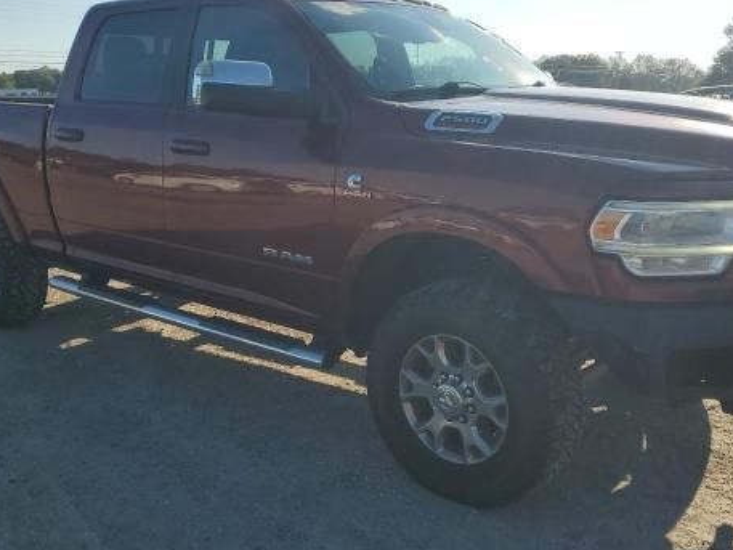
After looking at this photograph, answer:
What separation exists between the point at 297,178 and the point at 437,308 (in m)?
0.89

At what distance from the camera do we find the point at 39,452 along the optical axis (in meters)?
3.67

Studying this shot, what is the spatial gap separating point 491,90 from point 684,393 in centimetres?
178

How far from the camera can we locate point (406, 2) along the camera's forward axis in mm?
4345

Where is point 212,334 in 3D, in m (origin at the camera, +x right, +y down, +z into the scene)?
(-0.76, 0.29, 3.86)

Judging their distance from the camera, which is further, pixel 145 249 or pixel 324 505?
pixel 145 249

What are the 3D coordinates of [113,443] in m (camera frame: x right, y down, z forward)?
(-1.21, 0.80, 3.75)

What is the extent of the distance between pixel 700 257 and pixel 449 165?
0.95 metres

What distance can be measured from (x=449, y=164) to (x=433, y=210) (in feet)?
0.61

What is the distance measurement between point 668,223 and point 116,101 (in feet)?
10.3

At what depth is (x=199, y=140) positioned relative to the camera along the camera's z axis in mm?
3771

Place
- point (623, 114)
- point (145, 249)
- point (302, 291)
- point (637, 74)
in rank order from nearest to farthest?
point (623, 114) → point (302, 291) → point (145, 249) → point (637, 74)

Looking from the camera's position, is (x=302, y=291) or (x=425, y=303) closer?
(x=425, y=303)

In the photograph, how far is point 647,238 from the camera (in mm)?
2506

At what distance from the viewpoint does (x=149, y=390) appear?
4398 mm

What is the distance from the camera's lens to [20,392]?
4.40 metres

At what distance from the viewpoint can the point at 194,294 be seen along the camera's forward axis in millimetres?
4143

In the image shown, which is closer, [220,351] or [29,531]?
[29,531]

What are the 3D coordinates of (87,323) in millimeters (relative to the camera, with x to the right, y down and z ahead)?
(-2016, 346, 5646)

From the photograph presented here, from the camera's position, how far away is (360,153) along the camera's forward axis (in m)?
3.18

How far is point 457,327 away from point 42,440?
219 cm

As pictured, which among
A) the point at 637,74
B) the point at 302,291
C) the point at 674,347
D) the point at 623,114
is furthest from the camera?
the point at 637,74

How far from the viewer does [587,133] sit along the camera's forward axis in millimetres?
2773
